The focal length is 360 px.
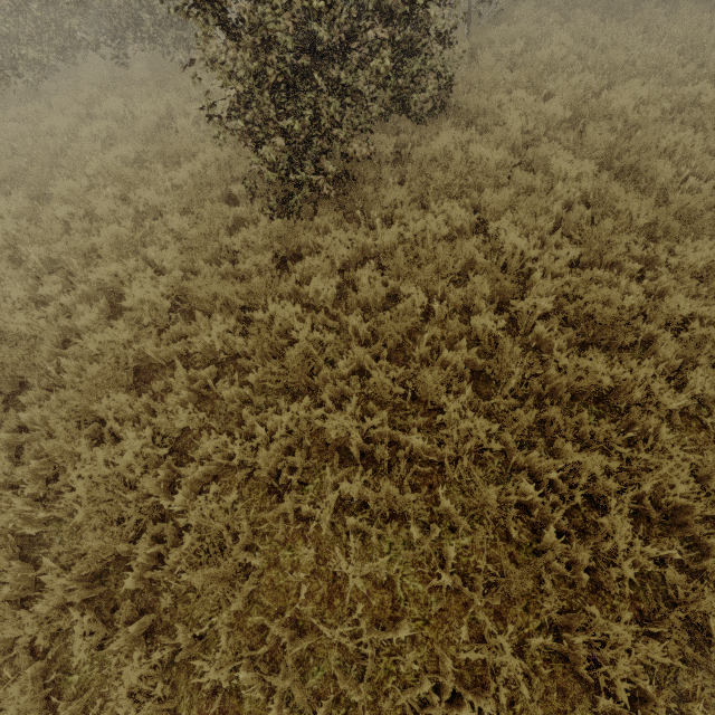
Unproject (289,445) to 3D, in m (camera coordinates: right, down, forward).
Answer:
(-0.73, 0.95, 3.88)

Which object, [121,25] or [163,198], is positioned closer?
[163,198]

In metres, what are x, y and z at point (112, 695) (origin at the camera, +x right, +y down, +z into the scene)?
(-1.91, 2.63, 2.78)

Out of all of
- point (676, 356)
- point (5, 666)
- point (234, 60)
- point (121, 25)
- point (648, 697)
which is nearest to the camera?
point (648, 697)

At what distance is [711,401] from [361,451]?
12.8 feet

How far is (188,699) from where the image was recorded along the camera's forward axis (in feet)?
9.74

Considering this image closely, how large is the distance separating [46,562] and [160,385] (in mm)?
2064

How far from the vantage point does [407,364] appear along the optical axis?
4.61 metres

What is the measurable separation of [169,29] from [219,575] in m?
12.3

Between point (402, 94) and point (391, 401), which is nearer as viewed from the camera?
point (391, 401)

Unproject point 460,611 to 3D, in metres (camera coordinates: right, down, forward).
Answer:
(0.91, 2.24, 3.16)

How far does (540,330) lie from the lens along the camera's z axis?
14.6 ft

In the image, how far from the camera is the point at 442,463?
3.88m

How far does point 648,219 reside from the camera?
506cm

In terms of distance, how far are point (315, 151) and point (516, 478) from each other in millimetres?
5081

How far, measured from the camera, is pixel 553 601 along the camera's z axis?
120 inches

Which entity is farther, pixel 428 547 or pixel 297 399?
pixel 297 399

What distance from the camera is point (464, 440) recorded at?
149 inches

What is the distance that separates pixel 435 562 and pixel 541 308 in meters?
3.17

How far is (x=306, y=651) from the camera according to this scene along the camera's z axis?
3.08m

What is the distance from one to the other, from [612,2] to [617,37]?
11.3 ft

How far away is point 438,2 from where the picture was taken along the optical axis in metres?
5.70

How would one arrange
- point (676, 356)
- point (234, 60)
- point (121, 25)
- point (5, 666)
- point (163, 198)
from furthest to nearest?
point (121, 25) → point (163, 198) → point (234, 60) → point (676, 356) → point (5, 666)
